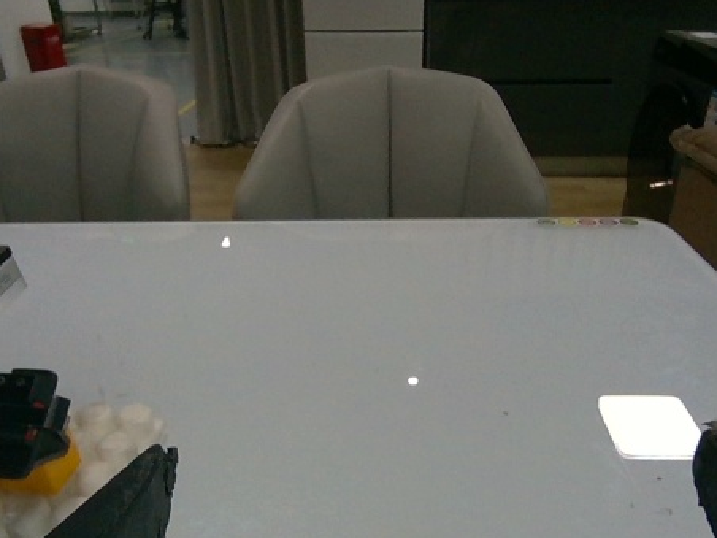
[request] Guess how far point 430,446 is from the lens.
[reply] 48 cm
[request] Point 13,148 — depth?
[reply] 101 cm
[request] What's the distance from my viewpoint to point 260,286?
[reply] 73 cm
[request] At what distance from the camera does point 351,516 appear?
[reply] 41 cm
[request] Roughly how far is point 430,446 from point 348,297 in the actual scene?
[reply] 25 cm
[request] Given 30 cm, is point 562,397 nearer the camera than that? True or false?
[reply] False
